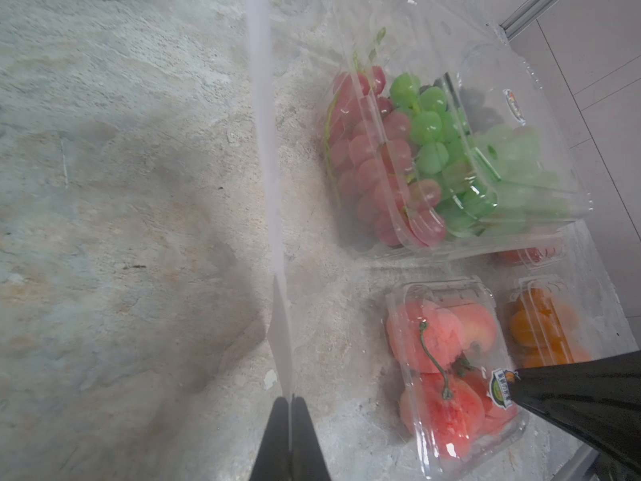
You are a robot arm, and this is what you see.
As far as I can tell, the spot at (x=275, y=459) is 63 millimeters from the camera.
As far as I can tell, the spot at (x=398, y=359) is 177 millimeters from the camera.
The 3D distance between the spot at (x=231, y=321) and the spot at (x=220, y=67) comes to 153 millimeters.
Between the orange box @ (x=540, y=325) and the spot at (x=355, y=307), the lens is nearest to the spot at (x=355, y=307).
The spot at (x=231, y=321) lies at roughly 128 millimeters from the camera.
